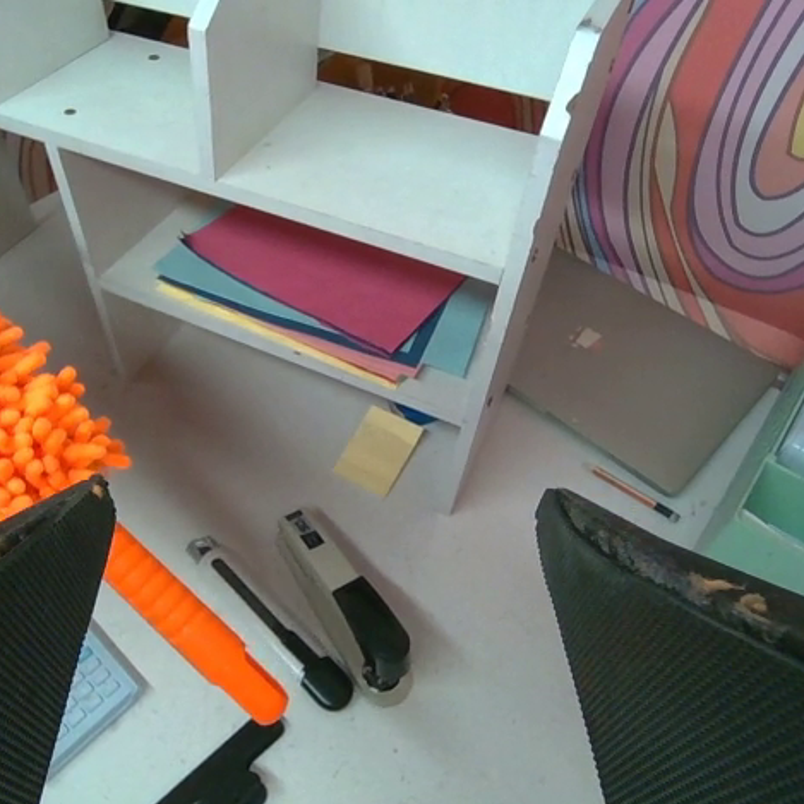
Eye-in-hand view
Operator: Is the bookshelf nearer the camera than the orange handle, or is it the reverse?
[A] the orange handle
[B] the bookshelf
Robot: [A]
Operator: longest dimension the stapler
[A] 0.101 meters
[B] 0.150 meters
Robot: [B]
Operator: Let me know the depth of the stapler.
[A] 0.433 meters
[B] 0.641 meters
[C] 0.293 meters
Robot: [A]
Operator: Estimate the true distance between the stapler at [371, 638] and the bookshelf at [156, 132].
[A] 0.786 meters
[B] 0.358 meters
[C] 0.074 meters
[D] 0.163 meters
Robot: [B]
